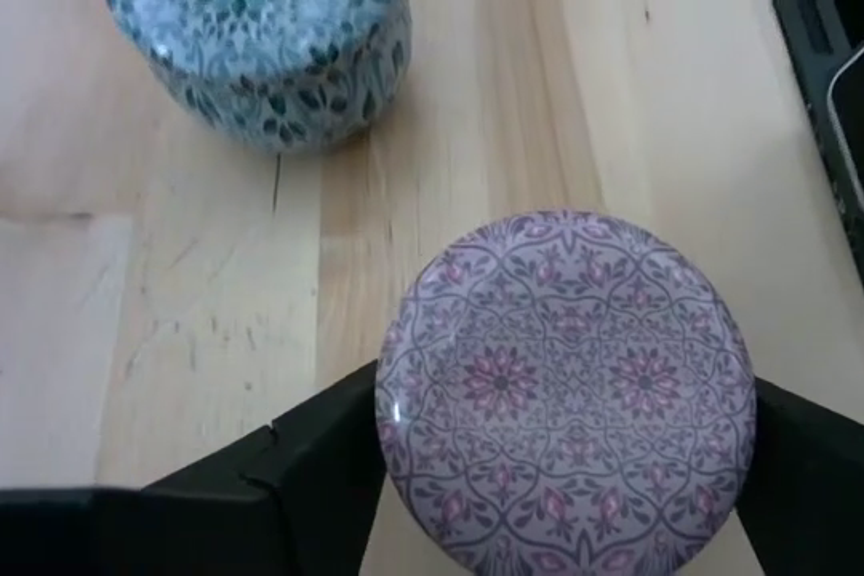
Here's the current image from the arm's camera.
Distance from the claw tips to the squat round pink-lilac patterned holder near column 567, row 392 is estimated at 0.030m.
